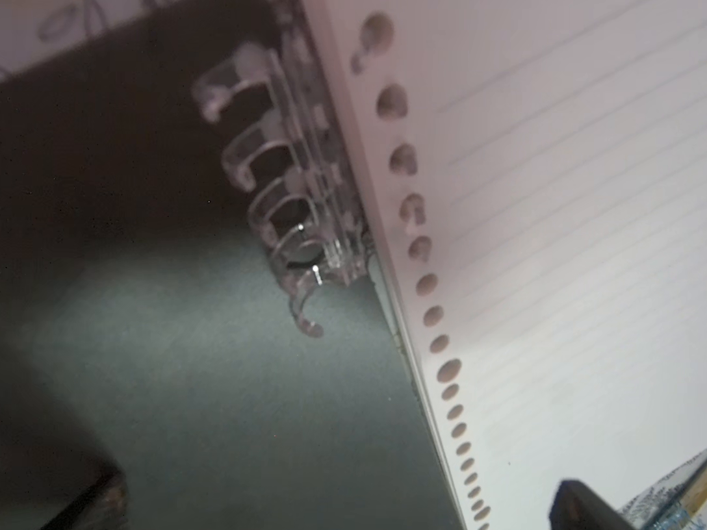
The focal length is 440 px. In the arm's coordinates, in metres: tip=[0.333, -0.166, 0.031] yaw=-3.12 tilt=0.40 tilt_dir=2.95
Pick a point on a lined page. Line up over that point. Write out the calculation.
Lined page: pixel (640, 47)
Going straight down, the gripper lands at: (321, 423)
Gap right in the picture: about 0.066 m
Gap up in the picture: about 0.080 m
Picture right, in the arm's axes = (cos(yaw), sin(yaw)) = (cos(-3.12), sin(-3.12)) = (-1.000, -0.022)
Picture up, in the arm's axes = (-sin(yaw), cos(yaw)) = (0.022, -1.000)
Move = gap right * picture right + gap up * picture up = 0.066 * (-1.000, -0.022) + 0.080 * (0.022, -1.000) = (-0.064, -0.081) m
Goal = tip + move = (0.333, -0.166) + (-0.064, -0.081) = (0.269, -0.247) m
Distance to move = sqrt((-0.064)^2 + (-0.081)^2) = 0.103 m
Lined up to begin with (within 0.02 m)? 0.103 >= 0.02, so no
